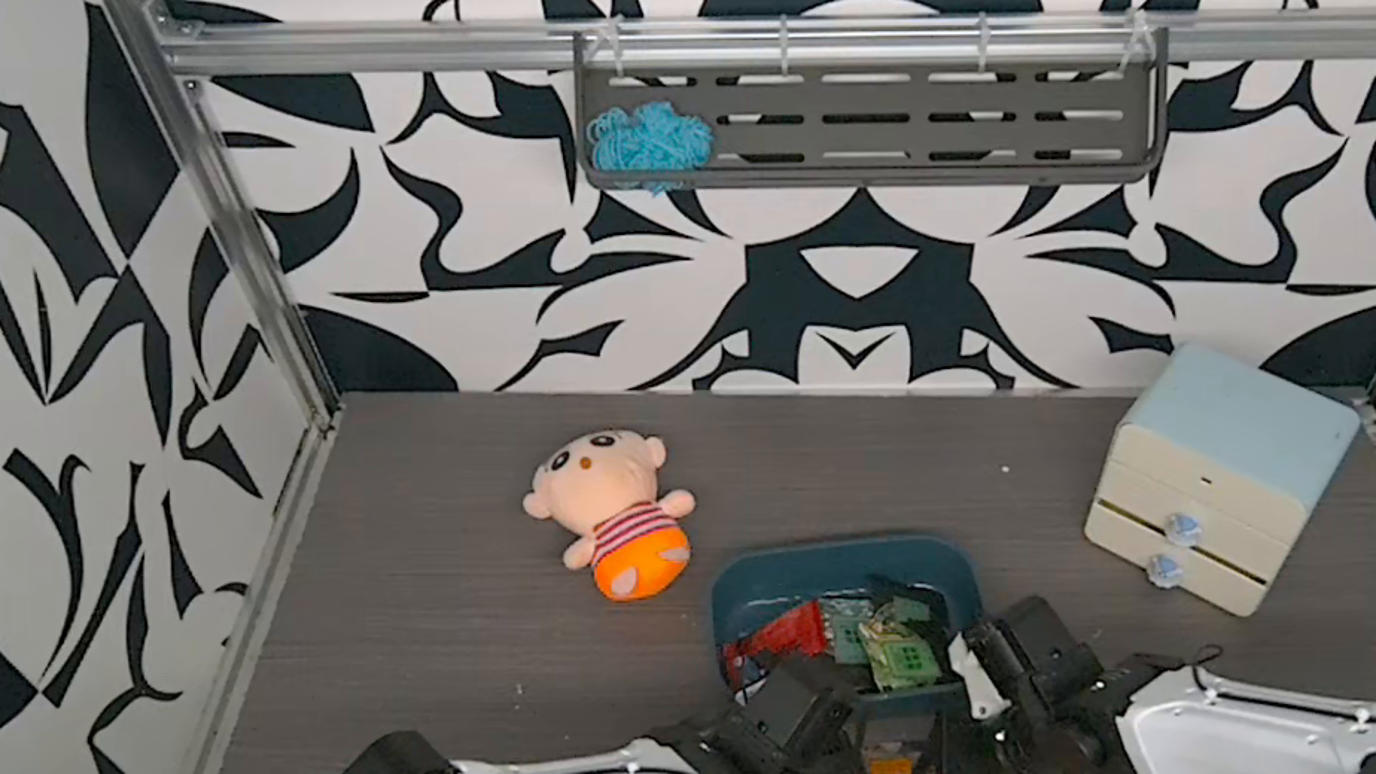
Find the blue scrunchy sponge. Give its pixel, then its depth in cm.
(654, 145), 92.1 cm
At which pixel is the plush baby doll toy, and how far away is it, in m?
(602, 484), 1.047 m
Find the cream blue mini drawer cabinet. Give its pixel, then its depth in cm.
(1206, 485), 97.3 cm
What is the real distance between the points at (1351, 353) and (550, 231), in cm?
86.0
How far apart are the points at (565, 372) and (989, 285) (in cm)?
46.8
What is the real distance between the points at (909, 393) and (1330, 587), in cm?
47.6
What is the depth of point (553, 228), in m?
1.104
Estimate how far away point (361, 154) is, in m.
1.035
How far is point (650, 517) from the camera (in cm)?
104.0
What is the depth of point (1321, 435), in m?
0.985
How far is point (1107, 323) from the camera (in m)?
1.204
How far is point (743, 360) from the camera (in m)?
1.232
